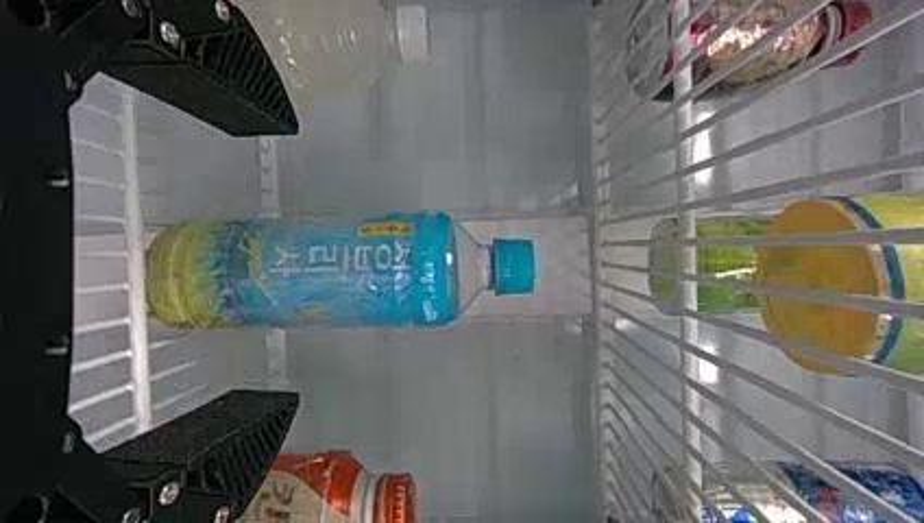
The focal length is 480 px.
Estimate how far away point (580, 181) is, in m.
0.414
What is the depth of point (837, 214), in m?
0.136
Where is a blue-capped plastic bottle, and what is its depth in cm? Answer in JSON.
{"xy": [395, 269], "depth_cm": 23.3}
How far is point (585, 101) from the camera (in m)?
0.411
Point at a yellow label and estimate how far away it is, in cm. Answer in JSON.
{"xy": [388, 227], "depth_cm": 24.3}
